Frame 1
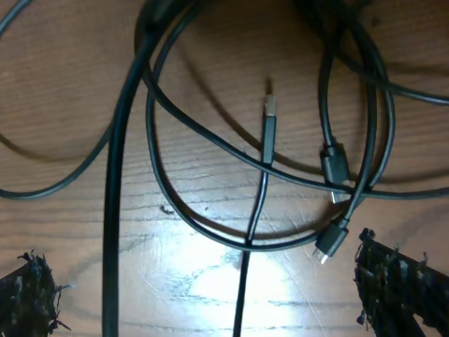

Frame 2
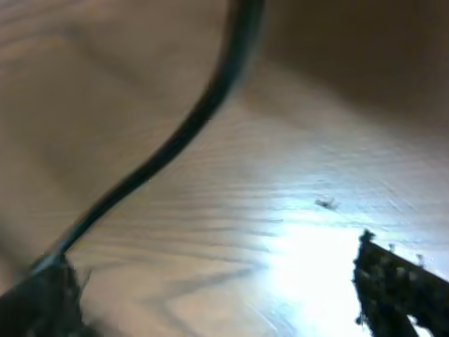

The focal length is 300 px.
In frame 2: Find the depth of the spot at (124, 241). That's 0.240 meters.
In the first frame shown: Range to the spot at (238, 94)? The depth is 0.188 meters.
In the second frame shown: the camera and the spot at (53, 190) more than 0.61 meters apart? nope
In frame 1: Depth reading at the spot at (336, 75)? Roughly 0.184 meters from the viewpoint.
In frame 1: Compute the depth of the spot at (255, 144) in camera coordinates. Roughly 0.194 meters.
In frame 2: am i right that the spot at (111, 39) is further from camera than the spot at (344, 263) yep
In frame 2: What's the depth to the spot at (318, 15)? Roughly 0.154 meters.
